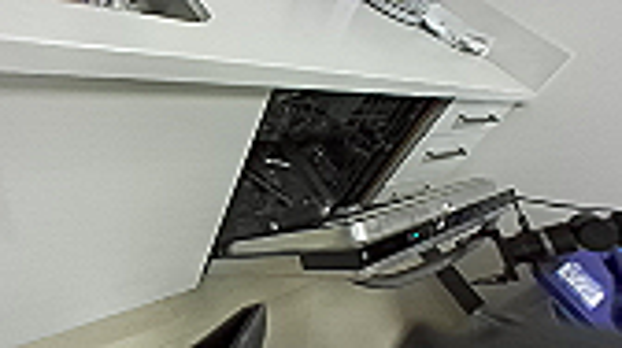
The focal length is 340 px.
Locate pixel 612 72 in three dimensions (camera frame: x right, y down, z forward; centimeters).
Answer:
(97.1, -32.9, 107.8)

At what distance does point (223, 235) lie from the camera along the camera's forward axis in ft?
3.111

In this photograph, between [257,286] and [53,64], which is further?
[257,286]

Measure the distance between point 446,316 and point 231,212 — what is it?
1.181 m

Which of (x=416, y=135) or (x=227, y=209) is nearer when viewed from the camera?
(x=227, y=209)

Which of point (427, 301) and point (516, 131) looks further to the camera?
point (427, 301)

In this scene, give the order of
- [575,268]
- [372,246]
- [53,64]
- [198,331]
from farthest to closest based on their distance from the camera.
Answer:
[198,331] > [575,268] > [372,246] > [53,64]

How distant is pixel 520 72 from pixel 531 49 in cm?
8.1

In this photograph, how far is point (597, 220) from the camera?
72.8 cm

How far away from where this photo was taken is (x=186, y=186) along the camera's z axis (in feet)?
2.333

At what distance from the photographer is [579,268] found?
865mm

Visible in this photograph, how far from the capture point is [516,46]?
124.4cm

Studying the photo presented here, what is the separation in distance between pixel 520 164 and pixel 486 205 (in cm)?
71.9

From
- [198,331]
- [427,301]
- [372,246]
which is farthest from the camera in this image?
[427,301]

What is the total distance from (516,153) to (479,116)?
0.257 meters

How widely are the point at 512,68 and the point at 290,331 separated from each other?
50.59 inches

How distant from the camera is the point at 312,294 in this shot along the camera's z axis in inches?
54.55

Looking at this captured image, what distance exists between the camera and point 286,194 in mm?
1234

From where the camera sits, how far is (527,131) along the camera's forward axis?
1.277 m

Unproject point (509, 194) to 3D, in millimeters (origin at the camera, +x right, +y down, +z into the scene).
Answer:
(503, 51, 852)

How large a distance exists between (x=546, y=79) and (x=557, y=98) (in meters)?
0.077

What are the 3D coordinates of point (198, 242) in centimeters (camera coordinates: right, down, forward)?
(-29.2, 17.7, 87.2)

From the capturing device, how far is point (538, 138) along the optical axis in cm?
125.7
